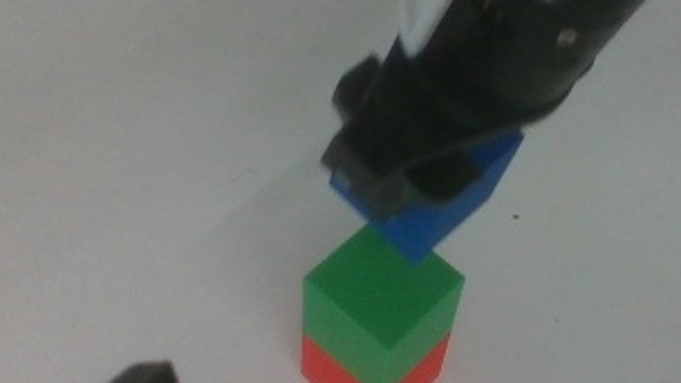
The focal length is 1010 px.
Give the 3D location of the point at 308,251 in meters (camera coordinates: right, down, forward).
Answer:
(-0.018, 0.034, 0.580)

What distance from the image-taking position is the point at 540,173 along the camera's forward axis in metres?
0.618

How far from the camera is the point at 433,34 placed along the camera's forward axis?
0.969 ft

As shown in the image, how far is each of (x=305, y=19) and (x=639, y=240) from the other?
0.900ft

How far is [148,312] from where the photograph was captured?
21.97 inches

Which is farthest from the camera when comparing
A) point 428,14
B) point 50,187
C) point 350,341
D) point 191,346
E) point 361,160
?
point 50,187

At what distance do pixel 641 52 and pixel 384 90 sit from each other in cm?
41.8

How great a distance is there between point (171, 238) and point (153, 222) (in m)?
0.015

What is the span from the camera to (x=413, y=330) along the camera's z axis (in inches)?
16.29

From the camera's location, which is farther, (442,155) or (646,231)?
(646,231)

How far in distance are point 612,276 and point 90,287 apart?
11.36 inches

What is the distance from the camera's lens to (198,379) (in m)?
0.532

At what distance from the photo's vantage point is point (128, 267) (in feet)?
1.896

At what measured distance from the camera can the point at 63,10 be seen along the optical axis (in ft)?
2.282

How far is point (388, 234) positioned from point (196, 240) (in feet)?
0.732

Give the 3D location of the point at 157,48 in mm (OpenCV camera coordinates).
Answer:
(-118, -94, 683)

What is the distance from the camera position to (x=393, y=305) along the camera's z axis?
413 millimetres

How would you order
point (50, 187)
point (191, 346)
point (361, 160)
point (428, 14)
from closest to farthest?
point (428, 14)
point (361, 160)
point (191, 346)
point (50, 187)

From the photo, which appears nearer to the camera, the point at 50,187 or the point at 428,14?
the point at 428,14

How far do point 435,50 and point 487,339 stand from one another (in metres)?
0.282

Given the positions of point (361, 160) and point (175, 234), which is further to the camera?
point (175, 234)

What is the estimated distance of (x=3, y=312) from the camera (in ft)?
1.825

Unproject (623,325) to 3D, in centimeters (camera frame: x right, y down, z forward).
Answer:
(15.7, 7.5, 55.1)
